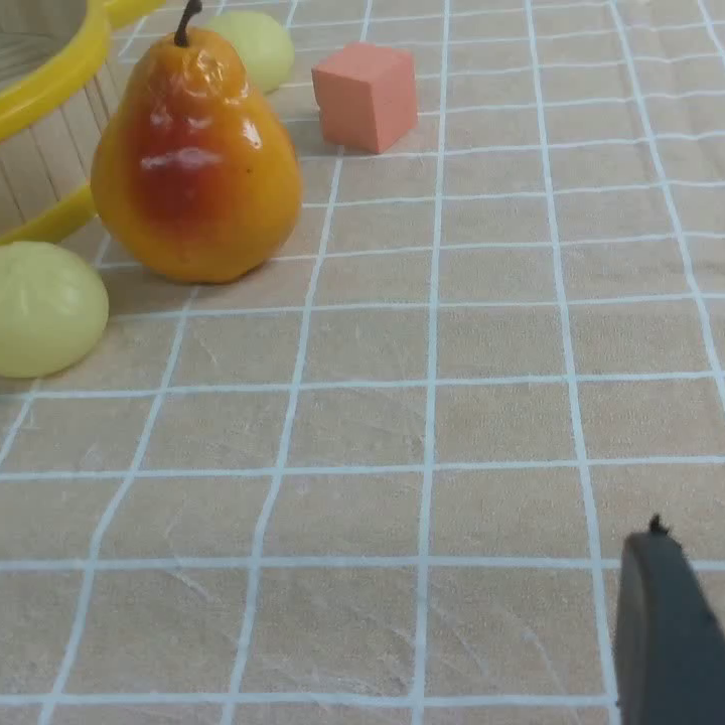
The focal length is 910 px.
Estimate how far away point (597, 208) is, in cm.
37.9
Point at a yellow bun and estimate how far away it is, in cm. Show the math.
Position in the image: (27, 308)
Edge pixels: (28, 242), (28, 378)
Apparent size = 378 - 242 = 136 px
Actual size ≈ 4.9 cm
Distance from the camera = focal length × actual size / apparent size = 910 × 4.9 / 136 = 32.8 cm
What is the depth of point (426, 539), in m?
0.265
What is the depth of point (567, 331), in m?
0.326
